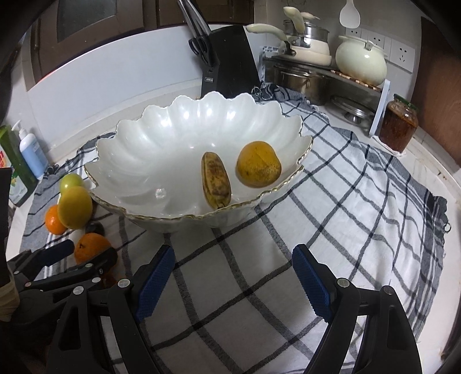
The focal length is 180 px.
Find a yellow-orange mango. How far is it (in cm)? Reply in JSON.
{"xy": [258, 164], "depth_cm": 18.1}
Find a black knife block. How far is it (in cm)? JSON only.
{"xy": [225, 63], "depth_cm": 34.8}
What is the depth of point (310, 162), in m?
0.259
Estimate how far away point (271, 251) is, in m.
0.166
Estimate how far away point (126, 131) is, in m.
0.239
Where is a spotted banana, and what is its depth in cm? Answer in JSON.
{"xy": [215, 181], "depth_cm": 18.3}
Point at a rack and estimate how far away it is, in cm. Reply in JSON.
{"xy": [311, 66], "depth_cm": 35.4}
